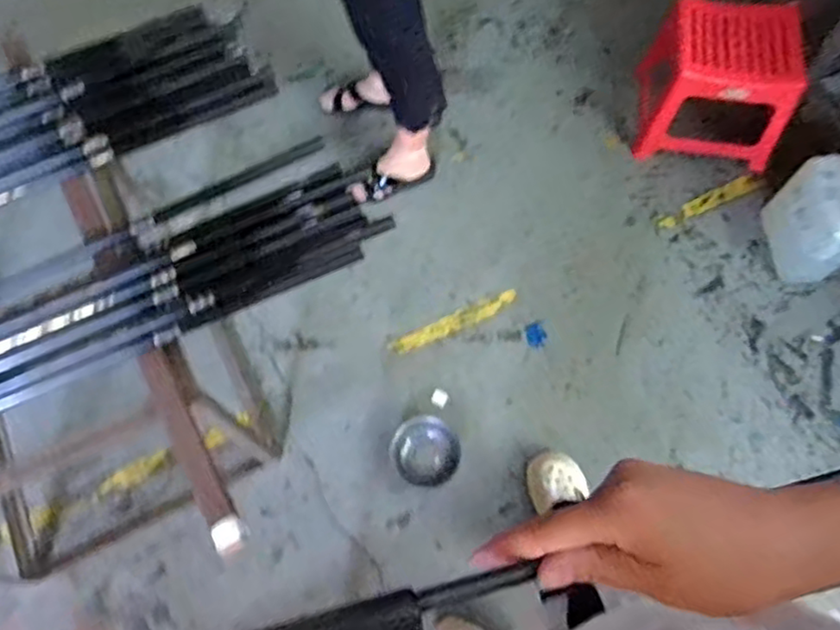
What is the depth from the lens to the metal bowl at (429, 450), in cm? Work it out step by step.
Edge pixels: (425, 414), (425, 487)
Real size across the view ≈ 15.1 cm
Apparent size = 487 - 414 = 73 px
Focal length ≈ 670 px
Depth = focal length × real size / apparent size = 670 × 15.1 / 73 = 138.6 cm
